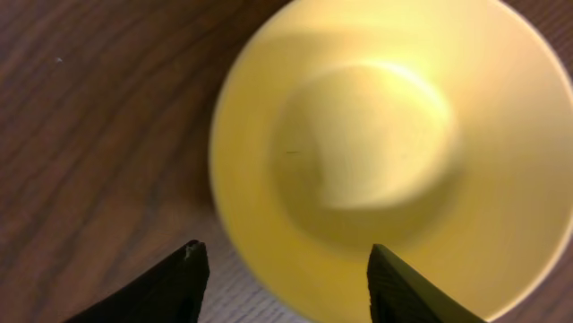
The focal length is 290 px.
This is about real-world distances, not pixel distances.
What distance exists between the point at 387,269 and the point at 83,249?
0.455 ft

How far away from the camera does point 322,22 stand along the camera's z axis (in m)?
0.119

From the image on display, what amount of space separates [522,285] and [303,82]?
0.388 ft

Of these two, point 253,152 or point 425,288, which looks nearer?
point 425,288

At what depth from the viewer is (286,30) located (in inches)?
4.54

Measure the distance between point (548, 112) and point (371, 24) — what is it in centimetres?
7.8

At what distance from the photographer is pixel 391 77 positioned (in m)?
0.137

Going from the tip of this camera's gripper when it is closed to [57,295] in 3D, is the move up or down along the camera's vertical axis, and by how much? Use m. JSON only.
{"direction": "down", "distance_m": 0.030}

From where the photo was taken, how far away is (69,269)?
0.138 meters

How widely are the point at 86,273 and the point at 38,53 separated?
10.8 cm

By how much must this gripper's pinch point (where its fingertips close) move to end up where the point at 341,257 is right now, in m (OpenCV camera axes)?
(0.027, 0.010, 0.038)

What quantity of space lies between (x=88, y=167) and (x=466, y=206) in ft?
0.583

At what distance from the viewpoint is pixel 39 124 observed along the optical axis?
0.139m

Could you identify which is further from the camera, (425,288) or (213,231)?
(213,231)

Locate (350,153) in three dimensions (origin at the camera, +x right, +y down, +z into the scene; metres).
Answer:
(0.031, -0.003, 0.137)

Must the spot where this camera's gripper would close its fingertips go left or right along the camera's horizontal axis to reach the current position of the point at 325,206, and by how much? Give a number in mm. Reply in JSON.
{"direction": "right", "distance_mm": 20}

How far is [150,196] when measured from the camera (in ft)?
0.454

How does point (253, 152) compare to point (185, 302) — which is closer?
point (185, 302)

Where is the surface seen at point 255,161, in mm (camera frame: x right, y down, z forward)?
(-13, 0, 131)

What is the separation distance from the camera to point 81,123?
0.139 meters

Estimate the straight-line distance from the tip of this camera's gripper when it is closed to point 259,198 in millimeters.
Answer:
40

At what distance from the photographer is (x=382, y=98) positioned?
137mm

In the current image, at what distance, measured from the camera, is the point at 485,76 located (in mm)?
123

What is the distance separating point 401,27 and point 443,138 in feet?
0.179

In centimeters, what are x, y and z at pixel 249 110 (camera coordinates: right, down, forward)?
(-1.5, -2.1, 12.4)
